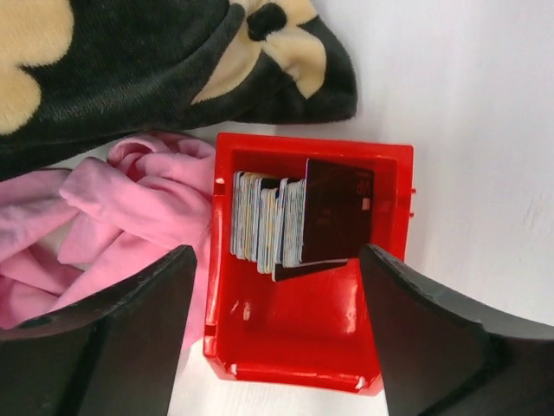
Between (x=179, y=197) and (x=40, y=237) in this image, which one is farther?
(x=40, y=237)

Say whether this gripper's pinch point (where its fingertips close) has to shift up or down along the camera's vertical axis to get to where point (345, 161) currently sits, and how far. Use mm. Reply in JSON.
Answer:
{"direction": "up", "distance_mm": 48}

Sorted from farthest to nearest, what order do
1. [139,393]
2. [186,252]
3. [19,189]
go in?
[19,189], [186,252], [139,393]

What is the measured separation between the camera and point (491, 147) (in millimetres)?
289

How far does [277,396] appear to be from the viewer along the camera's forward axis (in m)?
0.31

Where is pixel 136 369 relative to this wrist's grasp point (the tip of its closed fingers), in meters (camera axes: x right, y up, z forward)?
(-0.033, -0.021, -0.062)

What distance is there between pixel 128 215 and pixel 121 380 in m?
0.18

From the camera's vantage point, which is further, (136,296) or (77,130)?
(77,130)

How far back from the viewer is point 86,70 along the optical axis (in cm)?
21.5

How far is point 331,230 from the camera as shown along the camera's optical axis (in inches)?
9.67

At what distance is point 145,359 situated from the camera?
3.71 inches

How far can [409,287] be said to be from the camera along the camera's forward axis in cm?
9.7

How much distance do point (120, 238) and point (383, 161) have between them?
0.18 meters

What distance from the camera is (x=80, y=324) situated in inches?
2.82

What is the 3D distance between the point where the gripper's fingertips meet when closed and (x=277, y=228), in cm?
8.0

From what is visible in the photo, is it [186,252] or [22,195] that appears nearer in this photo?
[186,252]

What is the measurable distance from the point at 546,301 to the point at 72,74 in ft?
1.21

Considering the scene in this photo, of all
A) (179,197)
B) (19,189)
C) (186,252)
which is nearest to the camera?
(186,252)

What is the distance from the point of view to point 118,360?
0.257 ft

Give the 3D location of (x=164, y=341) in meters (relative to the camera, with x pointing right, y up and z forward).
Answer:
(-0.032, -0.038, 0.107)

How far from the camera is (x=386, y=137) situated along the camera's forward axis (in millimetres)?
296

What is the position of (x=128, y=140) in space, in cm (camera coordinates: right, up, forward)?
(-10.6, 4.8, 26.9)

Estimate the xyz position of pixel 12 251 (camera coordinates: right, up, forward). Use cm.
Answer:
(-19.7, -3.3, 27.8)

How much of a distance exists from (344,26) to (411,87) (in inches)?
2.85

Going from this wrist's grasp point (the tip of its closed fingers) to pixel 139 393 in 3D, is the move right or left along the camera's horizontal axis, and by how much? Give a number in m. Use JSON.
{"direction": "left", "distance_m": 0.033}

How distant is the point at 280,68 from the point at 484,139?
0.549 feet

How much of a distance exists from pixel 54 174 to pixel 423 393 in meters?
0.32
